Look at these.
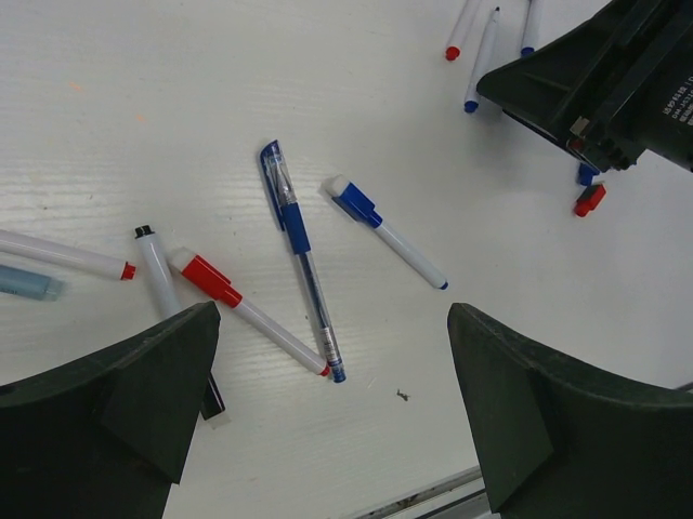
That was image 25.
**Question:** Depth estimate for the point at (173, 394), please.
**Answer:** 11.3 centimetres

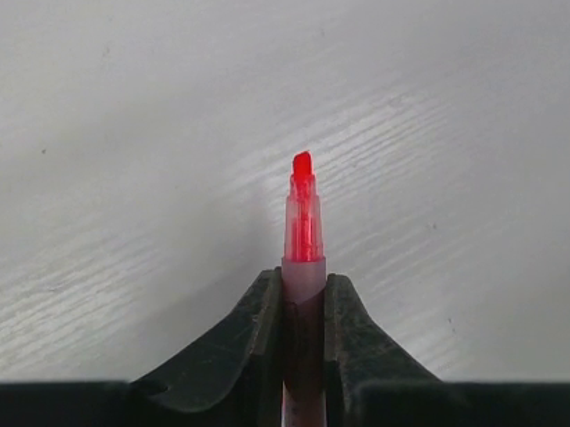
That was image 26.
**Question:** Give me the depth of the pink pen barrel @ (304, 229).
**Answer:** 13.4 centimetres

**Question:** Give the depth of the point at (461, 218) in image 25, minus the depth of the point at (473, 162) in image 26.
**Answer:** 12.7 centimetres

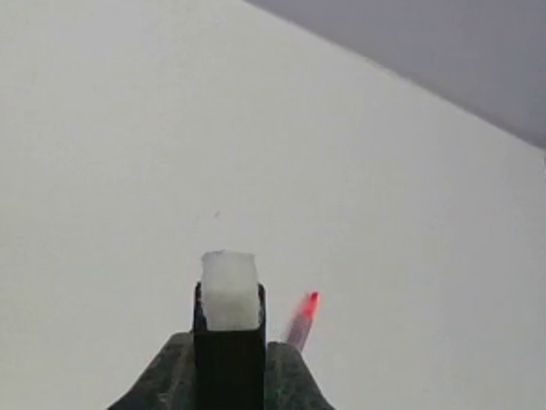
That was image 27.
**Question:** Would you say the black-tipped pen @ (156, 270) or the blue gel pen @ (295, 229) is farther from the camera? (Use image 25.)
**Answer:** The blue gel pen

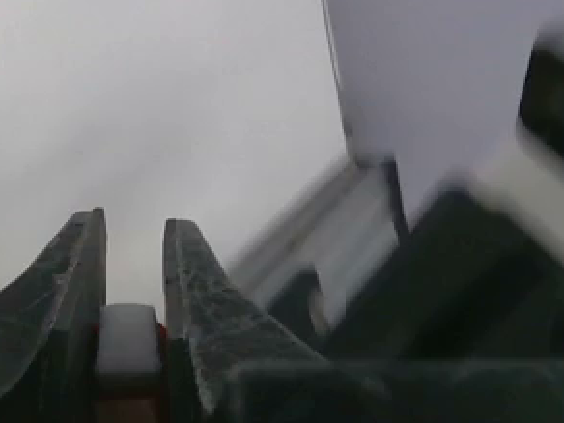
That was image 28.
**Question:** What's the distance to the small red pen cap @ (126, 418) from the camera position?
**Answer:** 11.3 centimetres

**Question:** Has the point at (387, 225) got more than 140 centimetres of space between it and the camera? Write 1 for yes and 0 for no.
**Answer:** 0

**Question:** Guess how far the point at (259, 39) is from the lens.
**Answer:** 53.9 centimetres

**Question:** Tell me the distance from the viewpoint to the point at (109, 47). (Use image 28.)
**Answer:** 38.7 centimetres

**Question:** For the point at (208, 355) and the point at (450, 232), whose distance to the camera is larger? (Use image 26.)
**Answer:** The point at (450, 232)

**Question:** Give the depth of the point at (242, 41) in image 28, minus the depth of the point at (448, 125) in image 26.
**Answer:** 33.3 centimetres

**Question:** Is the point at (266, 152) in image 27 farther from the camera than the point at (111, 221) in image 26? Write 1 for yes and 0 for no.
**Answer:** 1

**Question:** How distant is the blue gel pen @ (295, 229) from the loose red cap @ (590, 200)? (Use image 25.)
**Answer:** 27.4 centimetres

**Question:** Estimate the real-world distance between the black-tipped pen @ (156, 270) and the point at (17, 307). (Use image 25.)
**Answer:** 6.0 centimetres

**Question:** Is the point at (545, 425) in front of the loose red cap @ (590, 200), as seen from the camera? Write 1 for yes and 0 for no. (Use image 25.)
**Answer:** 1

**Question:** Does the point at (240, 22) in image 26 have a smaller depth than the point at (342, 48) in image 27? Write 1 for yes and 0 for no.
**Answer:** 1

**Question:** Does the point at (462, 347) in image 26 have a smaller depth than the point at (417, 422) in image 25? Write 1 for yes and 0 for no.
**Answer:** 1

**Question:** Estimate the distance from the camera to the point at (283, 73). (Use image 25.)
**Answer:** 24.4 centimetres

